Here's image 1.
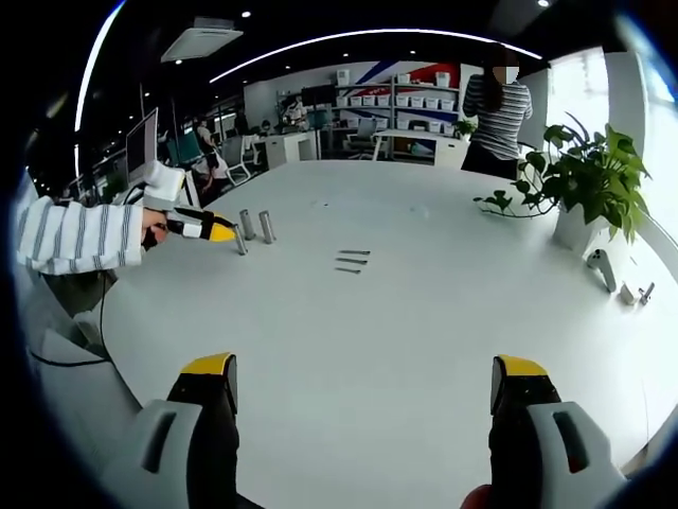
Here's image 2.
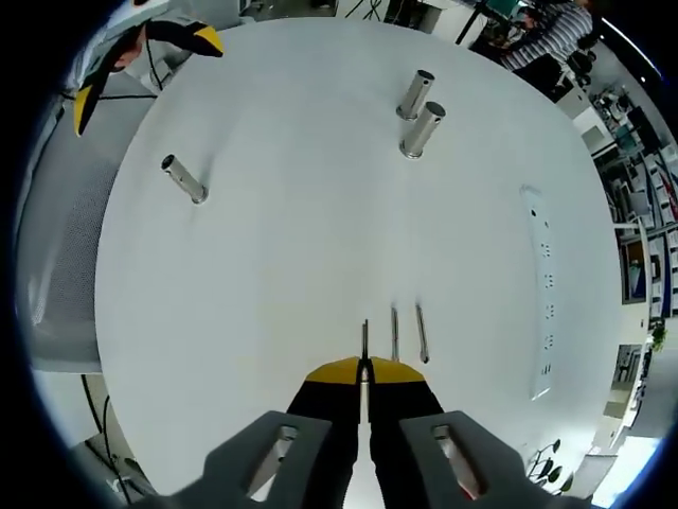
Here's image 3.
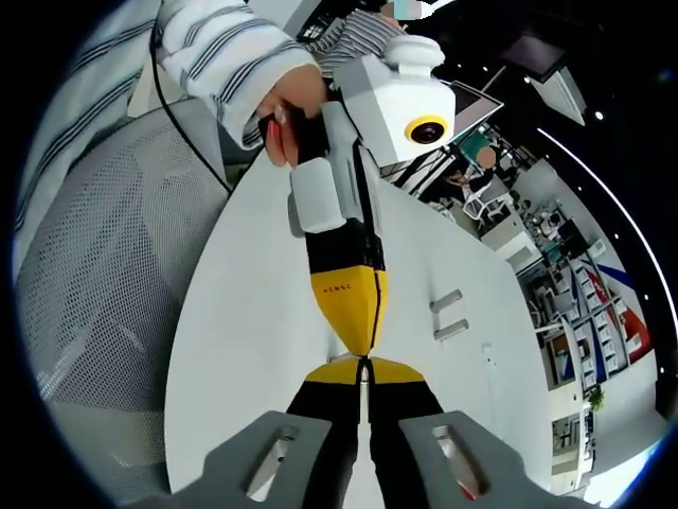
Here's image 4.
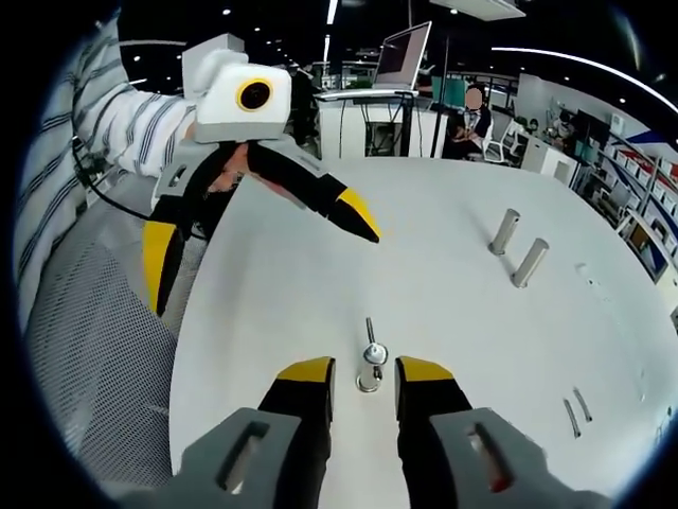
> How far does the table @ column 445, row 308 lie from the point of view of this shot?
~21 cm
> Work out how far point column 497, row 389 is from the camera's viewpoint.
~14 cm
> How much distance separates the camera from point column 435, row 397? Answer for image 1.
~19 cm
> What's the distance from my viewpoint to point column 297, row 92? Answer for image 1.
~454 cm
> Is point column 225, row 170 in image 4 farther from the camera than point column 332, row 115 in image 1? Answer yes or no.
no
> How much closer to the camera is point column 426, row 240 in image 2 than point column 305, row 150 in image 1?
353 cm
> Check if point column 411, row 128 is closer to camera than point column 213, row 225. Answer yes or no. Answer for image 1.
no
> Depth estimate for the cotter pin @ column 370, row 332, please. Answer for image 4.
~19 cm
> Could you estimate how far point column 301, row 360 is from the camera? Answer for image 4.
~17 cm
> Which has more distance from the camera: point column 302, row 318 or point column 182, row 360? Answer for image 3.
point column 302, row 318
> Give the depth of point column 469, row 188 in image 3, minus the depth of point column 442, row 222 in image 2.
194 cm
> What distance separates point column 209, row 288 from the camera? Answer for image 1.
~33 cm
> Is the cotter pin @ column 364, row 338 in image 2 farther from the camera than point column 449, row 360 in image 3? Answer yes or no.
no
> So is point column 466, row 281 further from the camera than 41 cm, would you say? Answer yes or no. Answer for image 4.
no
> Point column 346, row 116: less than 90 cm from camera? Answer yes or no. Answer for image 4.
no
